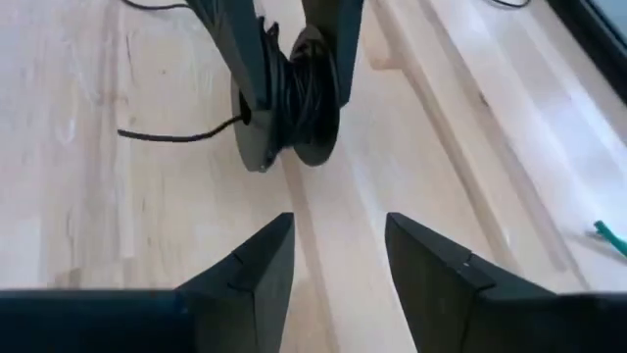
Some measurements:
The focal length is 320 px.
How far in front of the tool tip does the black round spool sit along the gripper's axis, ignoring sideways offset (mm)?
34mm.
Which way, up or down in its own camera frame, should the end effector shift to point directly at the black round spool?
Up.
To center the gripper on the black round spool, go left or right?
Left.
